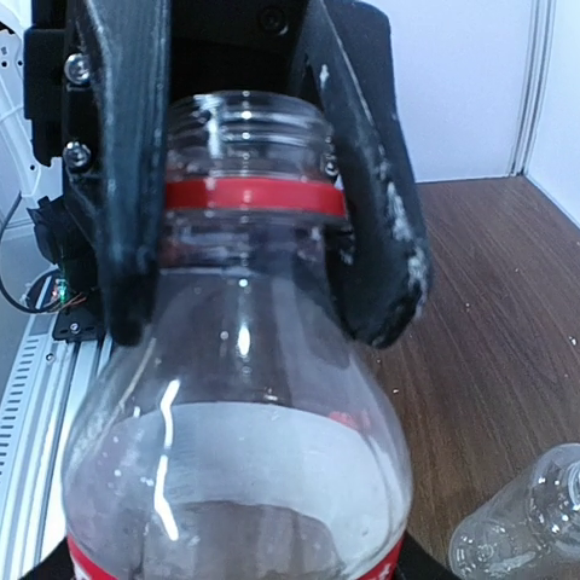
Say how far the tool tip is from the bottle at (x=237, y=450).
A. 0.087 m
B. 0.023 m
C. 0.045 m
C. 0.045 m
